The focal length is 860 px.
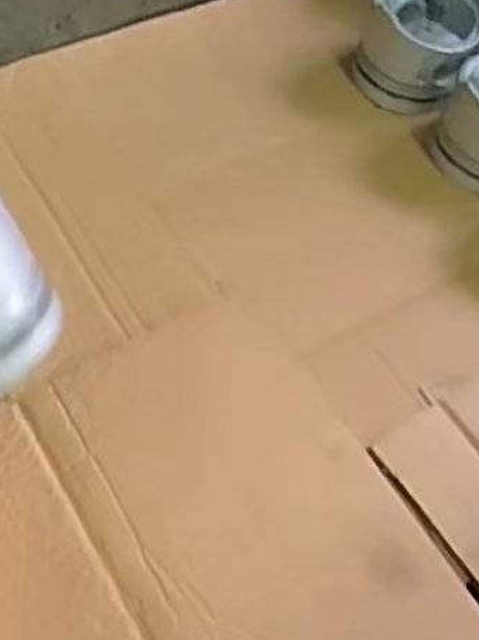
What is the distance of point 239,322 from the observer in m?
0.67

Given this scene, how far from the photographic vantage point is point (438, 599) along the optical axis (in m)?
0.58

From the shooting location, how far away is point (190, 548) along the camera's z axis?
582 millimetres

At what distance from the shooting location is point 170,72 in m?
0.80

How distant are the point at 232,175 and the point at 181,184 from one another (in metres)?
0.05

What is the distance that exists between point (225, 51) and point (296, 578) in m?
0.50

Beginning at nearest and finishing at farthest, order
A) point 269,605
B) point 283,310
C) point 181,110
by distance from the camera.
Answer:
point 269,605 < point 283,310 < point 181,110

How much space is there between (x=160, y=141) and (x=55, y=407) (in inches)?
10.77

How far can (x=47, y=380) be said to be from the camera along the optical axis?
617 millimetres

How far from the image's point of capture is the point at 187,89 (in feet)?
2.59

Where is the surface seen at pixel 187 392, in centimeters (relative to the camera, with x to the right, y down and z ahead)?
(-3.9, 5.2, 63.4)

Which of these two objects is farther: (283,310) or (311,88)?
(311,88)

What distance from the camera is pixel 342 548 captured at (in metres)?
0.60

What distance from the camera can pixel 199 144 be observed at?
762 millimetres

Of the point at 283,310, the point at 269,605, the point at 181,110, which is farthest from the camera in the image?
the point at 181,110

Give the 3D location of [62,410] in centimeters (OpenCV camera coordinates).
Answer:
(-12.5, 6.4, 60.7)

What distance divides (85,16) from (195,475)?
45.5 cm

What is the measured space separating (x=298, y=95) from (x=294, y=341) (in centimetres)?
27.2

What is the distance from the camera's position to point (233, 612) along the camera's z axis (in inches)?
22.27

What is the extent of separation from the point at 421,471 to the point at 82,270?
296 mm

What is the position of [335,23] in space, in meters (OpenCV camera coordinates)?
(0.098, -0.303, 0.858)

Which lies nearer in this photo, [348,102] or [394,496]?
[394,496]

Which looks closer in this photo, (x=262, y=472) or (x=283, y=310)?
(x=262, y=472)
